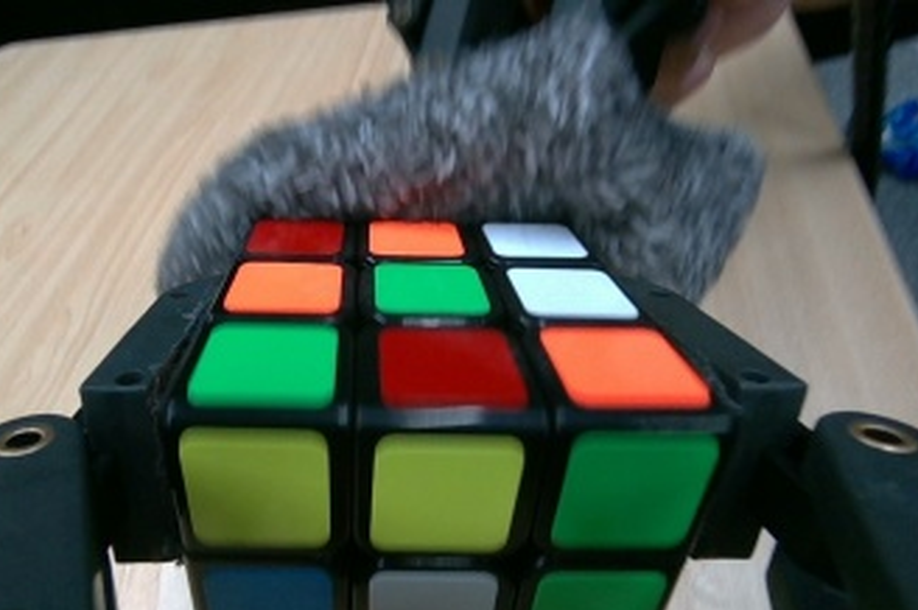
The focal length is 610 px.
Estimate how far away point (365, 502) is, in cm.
6.9
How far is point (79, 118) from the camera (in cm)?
42.3
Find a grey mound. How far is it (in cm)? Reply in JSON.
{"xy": [479, 155], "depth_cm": 11.1}
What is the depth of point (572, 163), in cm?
11.3
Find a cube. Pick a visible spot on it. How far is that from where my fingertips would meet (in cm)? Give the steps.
Where the fingertips would meet: at (399, 309), depth ≈ 10.8 cm
Cube: at (446, 449), depth ≈ 6.6 cm
Forward = object depth − fingertip depth = 6.6 − 10.8 = -4.2 cm
Right of the fingertips ≈ 0.3 cm
Down from the fingertips ≈ 1.7 cm
Straight-line distance = √(forward² + right² + down²) = √((-4.2)² + 0.3² + 1.7²) = 4.5 cm
